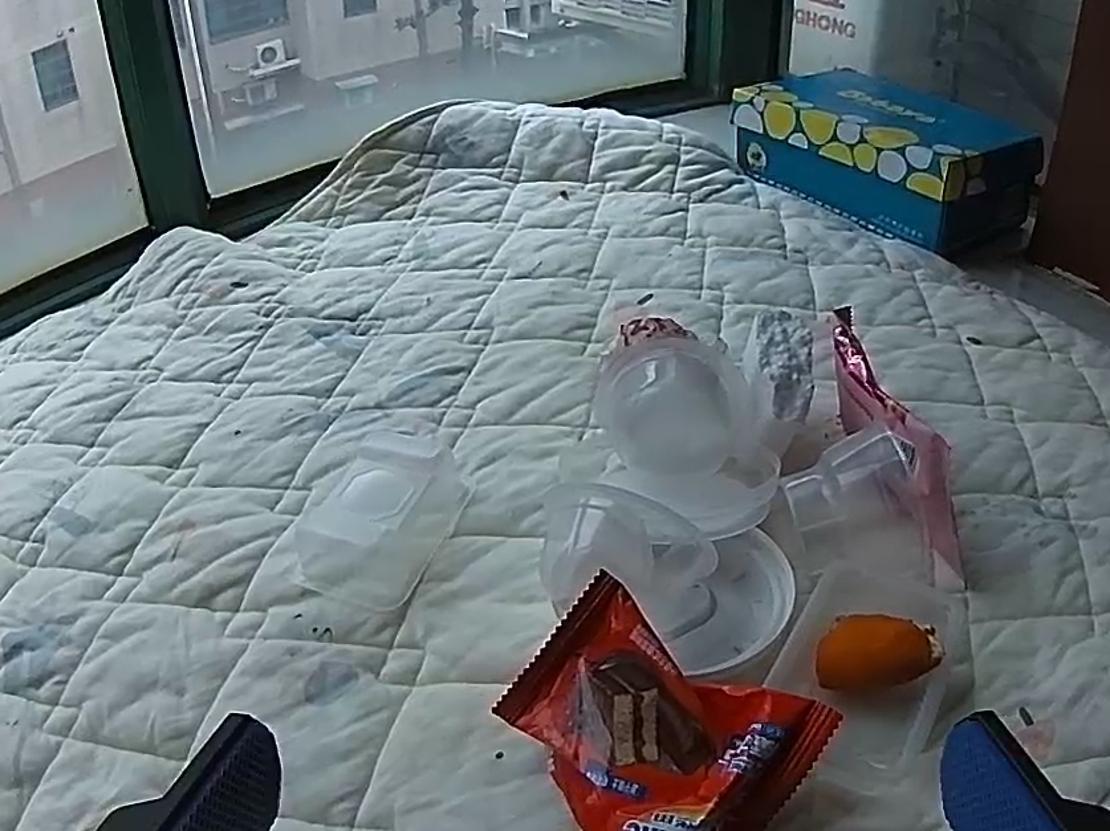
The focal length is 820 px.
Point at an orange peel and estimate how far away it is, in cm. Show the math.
Location: (874, 652)
Edges: (879, 612), (879, 695)
Span in pixels = 695 - 612 = 83 px
Physical span ~ 3.0 cm
Distance from the camera = focal length * physical span / span in pixels = 820 * 3.0 / 83 = 29.6 cm
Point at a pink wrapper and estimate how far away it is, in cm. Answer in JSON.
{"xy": [926, 481], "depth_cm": 31.6}
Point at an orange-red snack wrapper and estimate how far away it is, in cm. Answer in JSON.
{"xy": [666, 772], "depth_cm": 24.4}
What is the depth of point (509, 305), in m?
0.511
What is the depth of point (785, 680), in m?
0.280
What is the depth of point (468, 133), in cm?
67.0
